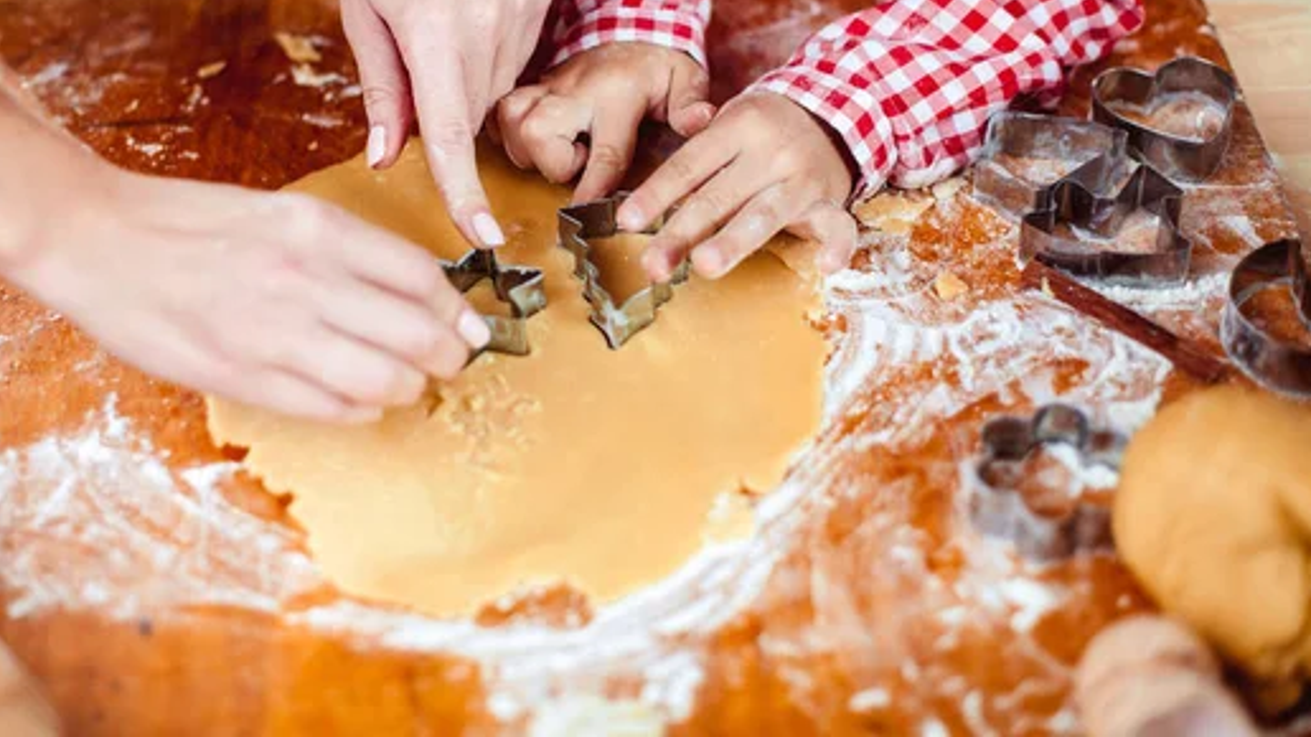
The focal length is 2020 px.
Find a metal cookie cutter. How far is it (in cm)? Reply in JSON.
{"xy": [1109, 224], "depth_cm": 73.1}
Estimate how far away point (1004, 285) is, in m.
0.706
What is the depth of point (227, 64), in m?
0.824
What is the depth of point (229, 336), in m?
0.618
